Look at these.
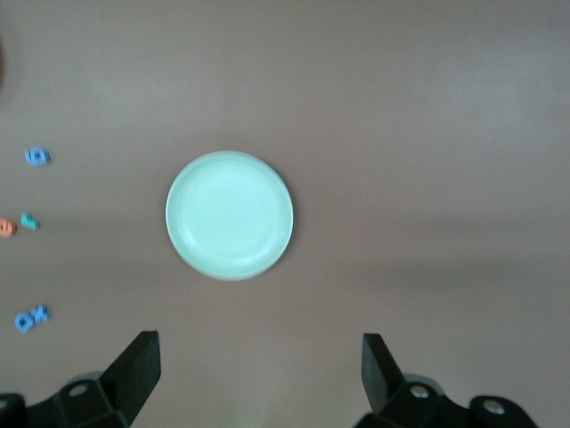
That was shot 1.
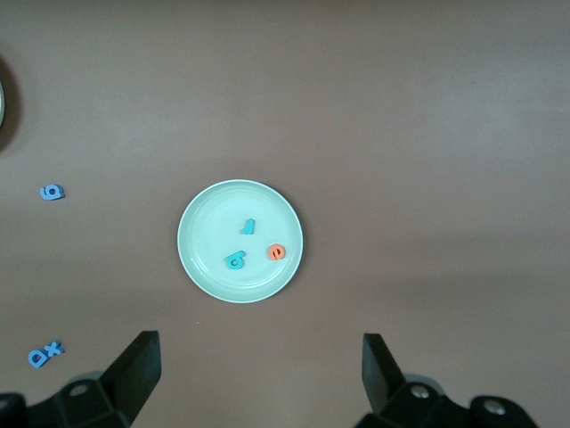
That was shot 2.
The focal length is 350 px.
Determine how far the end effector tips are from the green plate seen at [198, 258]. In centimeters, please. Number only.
42.3
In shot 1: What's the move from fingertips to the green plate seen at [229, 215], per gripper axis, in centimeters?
7.8 to the left, then 1.5 up, then 39.4 forward
